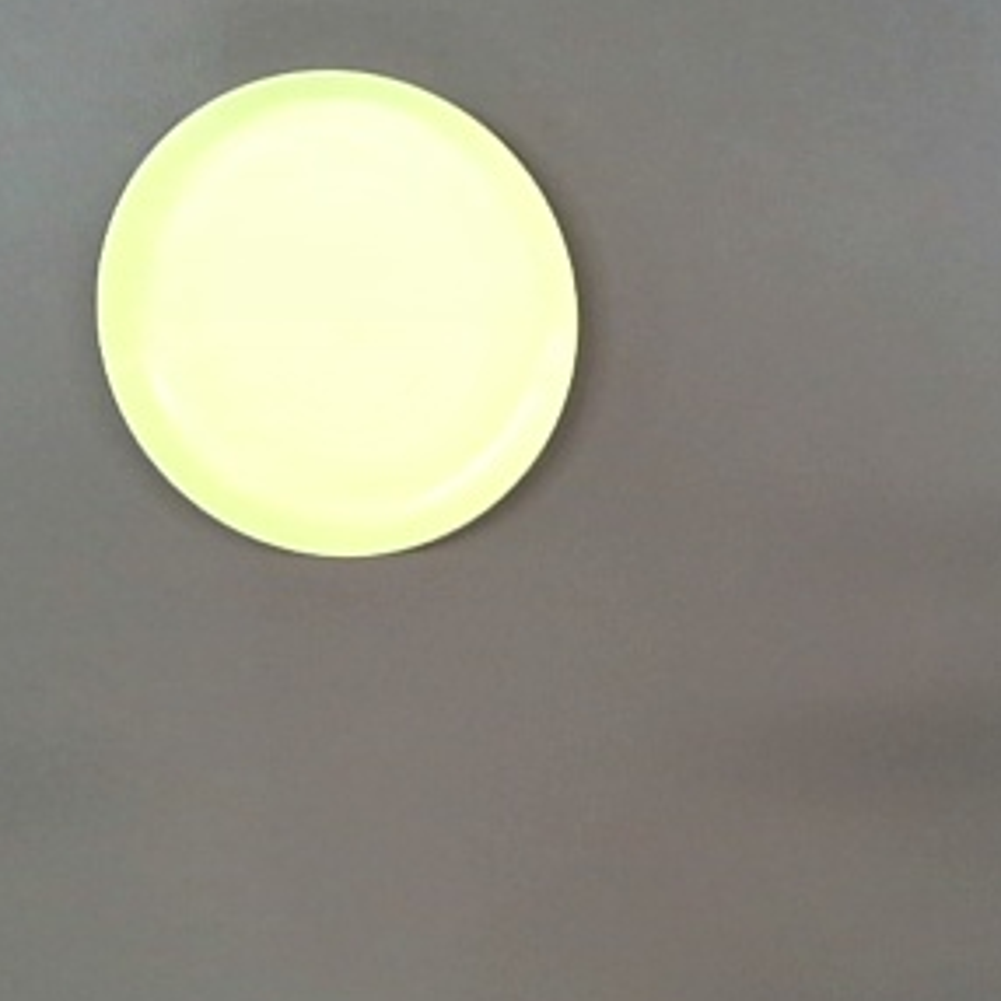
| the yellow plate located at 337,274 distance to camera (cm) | 53.2 |
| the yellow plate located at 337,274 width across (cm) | 18.5 |
